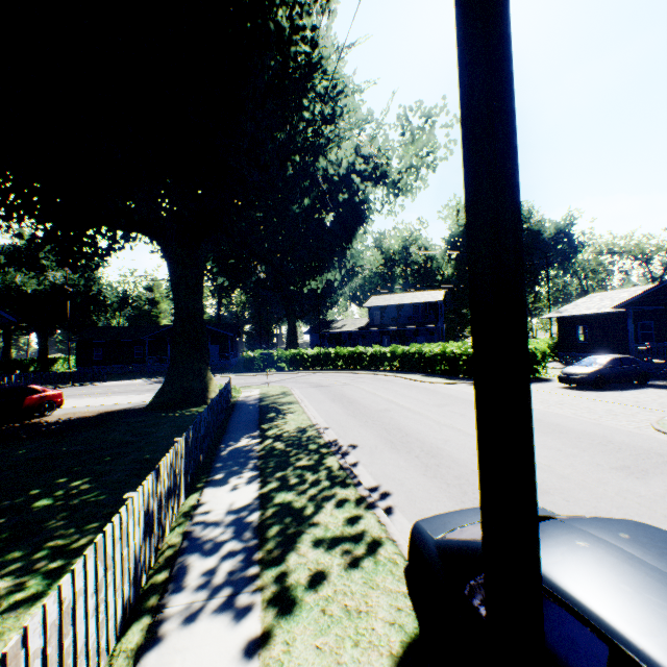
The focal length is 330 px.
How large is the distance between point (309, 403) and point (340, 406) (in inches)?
76.8

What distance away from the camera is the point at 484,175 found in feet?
4.32

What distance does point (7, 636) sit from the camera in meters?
3.68

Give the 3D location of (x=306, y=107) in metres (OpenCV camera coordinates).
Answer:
(-1.04, -8.80, 13.01)

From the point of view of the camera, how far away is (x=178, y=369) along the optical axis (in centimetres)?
1738

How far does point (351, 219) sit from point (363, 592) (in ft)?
72.9

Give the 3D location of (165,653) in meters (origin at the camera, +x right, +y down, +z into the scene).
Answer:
(-1.66, 3.15, 3.28)

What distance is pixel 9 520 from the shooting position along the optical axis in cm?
625

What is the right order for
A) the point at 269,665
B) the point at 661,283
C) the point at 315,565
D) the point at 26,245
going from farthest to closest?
the point at 26,245, the point at 661,283, the point at 315,565, the point at 269,665

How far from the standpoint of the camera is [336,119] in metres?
13.4

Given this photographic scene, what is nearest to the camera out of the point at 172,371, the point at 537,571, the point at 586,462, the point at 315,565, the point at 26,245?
the point at 537,571

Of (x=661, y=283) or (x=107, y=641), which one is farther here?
(x=661, y=283)

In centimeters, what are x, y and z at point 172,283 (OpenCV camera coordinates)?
(-865, -266, 1791)

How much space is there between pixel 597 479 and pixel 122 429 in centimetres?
1496

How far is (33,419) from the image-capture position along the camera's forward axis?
15773mm

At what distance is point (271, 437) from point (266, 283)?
6143 centimetres

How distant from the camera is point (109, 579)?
338 cm

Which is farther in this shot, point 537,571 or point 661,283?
point 661,283

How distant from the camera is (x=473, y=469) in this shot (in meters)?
7.68

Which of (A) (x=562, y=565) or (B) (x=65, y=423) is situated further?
(B) (x=65, y=423)

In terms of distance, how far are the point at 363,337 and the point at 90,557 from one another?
158 ft

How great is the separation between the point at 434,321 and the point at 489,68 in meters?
47.3

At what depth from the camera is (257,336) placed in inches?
3083
